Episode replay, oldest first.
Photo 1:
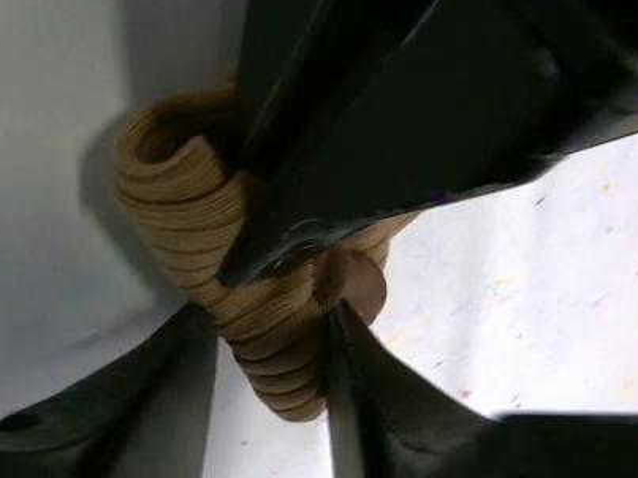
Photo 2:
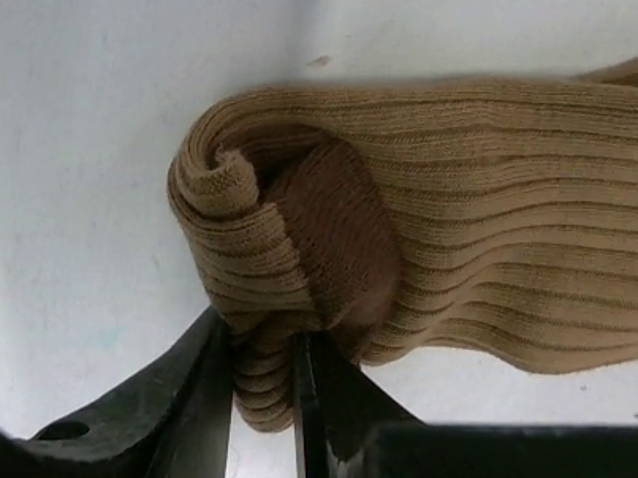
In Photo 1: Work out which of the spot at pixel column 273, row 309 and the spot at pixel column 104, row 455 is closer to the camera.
spot at pixel column 104, row 455

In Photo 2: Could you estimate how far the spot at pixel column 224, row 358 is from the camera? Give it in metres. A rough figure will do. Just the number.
0.10

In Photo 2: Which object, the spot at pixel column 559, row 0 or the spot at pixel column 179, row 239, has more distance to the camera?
spot at pixel column 179, row 239

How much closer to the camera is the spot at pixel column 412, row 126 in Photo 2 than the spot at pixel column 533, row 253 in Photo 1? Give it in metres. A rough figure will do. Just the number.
0.11

